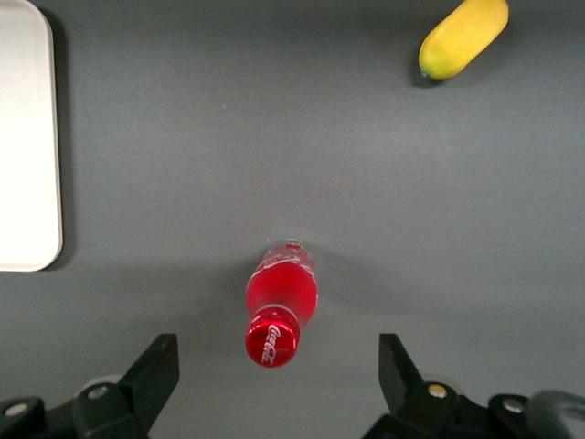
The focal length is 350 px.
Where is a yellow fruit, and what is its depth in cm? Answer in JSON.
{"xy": [463, 37], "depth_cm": 29.2}
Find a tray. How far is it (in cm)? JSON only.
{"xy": [28, 137], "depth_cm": 35.2}
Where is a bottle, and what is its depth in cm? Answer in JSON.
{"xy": [278, 303], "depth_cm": 19.5}
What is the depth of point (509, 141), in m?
0.35
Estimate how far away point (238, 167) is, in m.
0.35
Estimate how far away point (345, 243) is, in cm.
35.8
